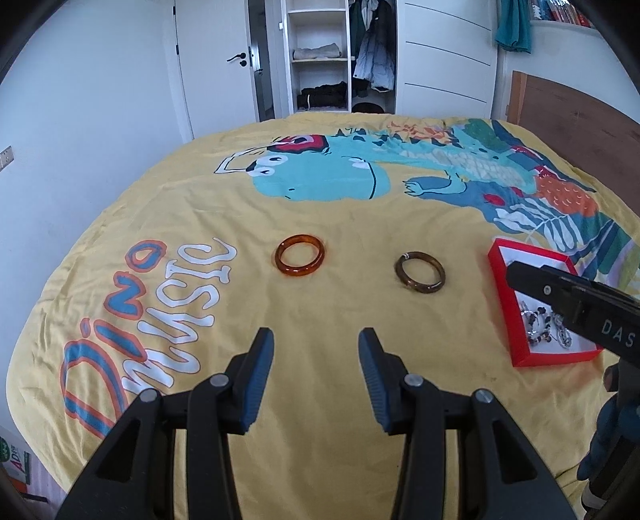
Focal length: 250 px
depth of the spot at [467, 93]: 107.4 cm
depth of the spot at [476, 208]: 42.9 cm
depth of the spot at [150, 141]: 145.6 cm
depth of the spot at [152, 345]: 24.5 cm
depth of the spot at [239, 66]: 123.9 cm
depth of the spot at [301, 89]: 148.3 cm
